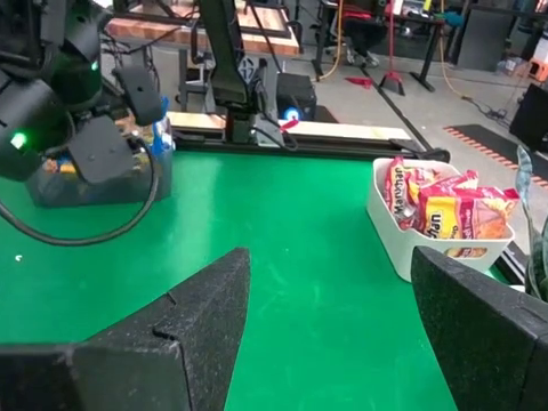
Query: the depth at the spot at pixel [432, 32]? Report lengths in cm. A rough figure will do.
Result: About 447 centimetres.
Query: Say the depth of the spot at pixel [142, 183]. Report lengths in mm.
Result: About 538 millimetres.
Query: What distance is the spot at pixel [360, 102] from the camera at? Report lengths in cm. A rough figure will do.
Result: About 367 centimetres.
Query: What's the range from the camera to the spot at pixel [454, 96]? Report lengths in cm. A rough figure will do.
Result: About 419 centimetres.
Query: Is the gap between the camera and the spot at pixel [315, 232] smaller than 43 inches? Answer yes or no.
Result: Yes.
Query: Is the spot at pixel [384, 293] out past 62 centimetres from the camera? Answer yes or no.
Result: No.
